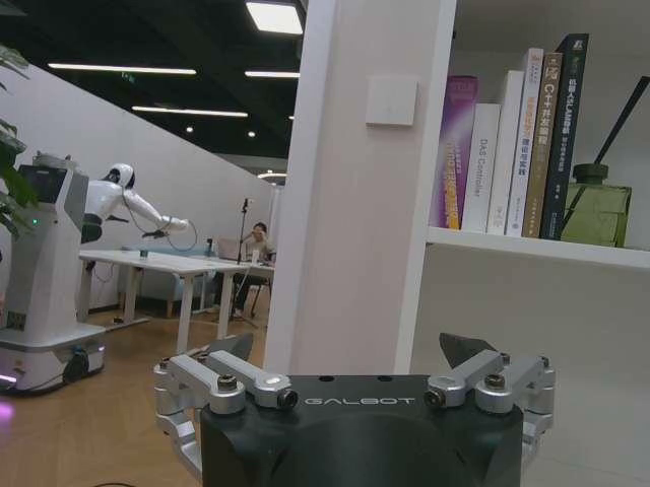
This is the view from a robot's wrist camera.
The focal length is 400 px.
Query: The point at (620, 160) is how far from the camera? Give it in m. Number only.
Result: 0.64
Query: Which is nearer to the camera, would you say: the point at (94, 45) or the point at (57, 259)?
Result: point at (57, 259)
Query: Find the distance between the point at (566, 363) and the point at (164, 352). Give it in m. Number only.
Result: 3.06
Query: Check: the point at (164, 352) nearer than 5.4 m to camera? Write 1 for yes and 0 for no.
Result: 1
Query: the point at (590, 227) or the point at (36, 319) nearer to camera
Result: point at (590, 227)
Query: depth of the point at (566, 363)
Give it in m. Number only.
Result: 0.65
